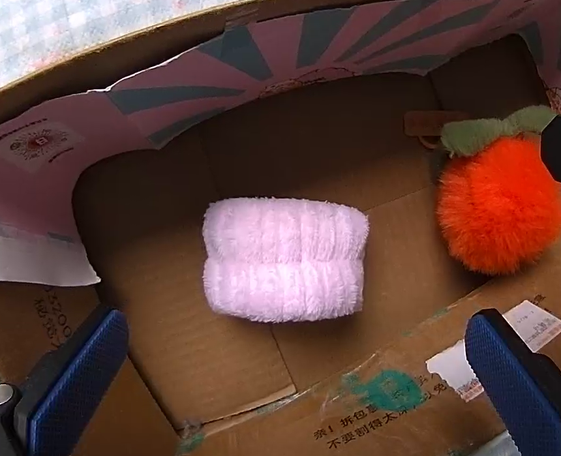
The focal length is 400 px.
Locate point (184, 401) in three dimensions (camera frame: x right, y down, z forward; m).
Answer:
(-0.054, 0.097, 0.205)

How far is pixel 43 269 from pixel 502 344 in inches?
6.14

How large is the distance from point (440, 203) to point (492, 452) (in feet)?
0.694

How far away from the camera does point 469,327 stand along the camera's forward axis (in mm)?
108

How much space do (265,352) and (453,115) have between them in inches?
6.72

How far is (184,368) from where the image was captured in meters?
0.203

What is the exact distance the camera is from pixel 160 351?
20.1 centimetres

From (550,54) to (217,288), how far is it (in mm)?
242

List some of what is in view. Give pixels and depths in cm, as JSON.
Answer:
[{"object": "pink ribbed roll", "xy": [286, 260], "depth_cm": 15.8}]

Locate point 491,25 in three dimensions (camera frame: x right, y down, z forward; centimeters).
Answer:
(10.4, -9.8, 15.9)

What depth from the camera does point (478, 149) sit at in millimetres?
172

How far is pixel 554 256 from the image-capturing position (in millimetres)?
201

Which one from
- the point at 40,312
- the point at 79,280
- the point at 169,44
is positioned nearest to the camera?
the point at 169,44

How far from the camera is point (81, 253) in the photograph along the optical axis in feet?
0.556

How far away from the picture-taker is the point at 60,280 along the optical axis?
146mm

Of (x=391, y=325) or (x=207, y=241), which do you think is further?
(x=391, y=325)

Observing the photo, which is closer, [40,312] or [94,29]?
[40,312]

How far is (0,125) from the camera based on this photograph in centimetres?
10.4
